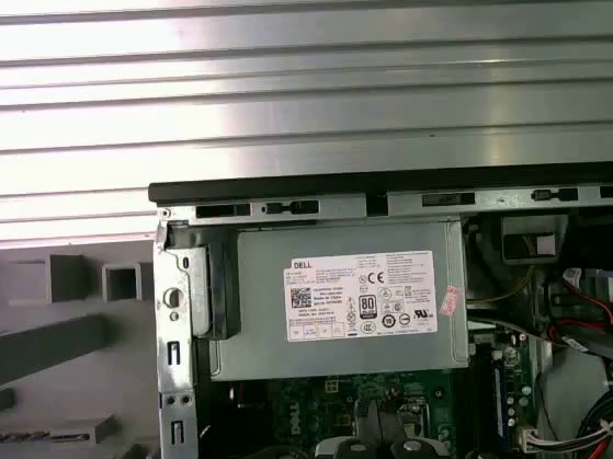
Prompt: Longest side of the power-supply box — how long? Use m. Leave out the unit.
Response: 0.114

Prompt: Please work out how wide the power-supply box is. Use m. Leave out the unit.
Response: 0.076

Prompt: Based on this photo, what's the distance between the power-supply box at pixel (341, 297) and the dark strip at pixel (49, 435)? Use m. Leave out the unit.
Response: 0.299

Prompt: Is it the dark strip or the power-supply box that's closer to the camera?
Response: power-supply box

